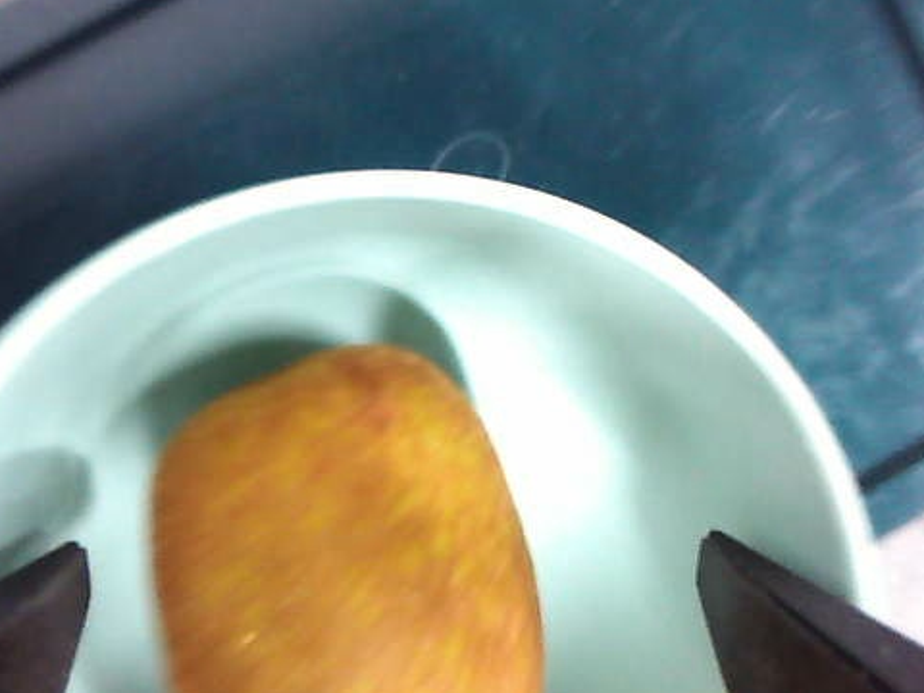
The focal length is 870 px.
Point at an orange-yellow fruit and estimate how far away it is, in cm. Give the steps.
Pixel: (347, 590)
Opposite edges: (162, 612), (528, 560)
Size in pixels = √((528 - 162)² + (612 - 560)²) = 370 px
True size ≈ 5.3 cm
Depth = focal length × true size / size in pixels = 870 × 5.3 / 370 = 12.5 cm
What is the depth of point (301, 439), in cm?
11.9
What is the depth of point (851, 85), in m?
0.16
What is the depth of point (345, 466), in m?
0.12
